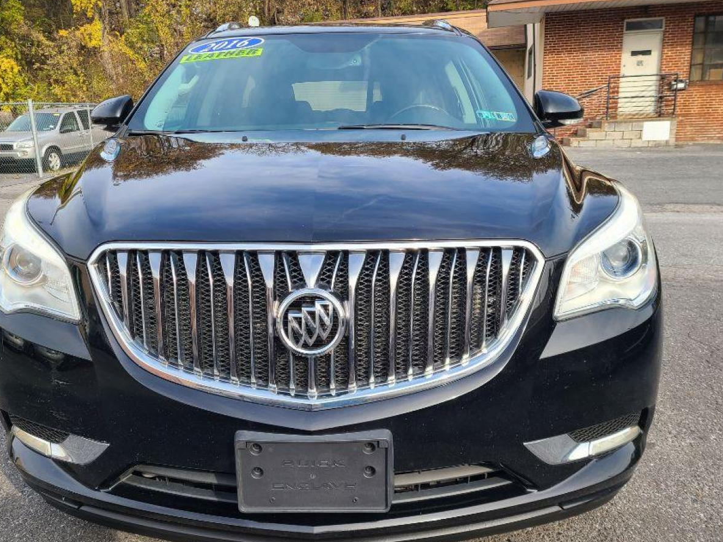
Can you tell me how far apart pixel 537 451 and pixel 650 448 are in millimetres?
1354

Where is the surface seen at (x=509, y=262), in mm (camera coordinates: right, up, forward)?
(376, 22, 1809)

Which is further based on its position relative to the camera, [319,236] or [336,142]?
[336,142]

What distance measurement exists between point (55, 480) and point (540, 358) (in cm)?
135

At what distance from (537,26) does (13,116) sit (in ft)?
51.5

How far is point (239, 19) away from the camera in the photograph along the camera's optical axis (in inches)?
1028

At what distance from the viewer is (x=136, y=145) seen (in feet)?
8.79

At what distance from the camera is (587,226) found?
6.51ft

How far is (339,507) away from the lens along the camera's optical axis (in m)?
1.75

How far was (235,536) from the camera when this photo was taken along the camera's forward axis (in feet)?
5.87

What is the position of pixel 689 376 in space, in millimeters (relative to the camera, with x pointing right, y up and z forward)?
(1694, -549, 3687)

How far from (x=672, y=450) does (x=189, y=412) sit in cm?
210

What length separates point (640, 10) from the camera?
19.9 m

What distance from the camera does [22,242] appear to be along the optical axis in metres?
2.02

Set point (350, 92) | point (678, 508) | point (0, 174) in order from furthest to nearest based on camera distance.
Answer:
point (0, 174) > point (350, 92) > point (678, 508)

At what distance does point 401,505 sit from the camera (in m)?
1.78

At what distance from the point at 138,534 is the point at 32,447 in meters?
0.39

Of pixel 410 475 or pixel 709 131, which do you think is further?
pixel 709 131

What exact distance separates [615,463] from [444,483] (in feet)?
1.63

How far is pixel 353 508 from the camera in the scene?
5.73 ft

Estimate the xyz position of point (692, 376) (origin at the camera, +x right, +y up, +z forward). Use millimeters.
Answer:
(1714, -547, 3696)

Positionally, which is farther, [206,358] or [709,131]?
[709,131]

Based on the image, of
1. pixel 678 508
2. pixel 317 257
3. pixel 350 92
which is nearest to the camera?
pixel 317 257
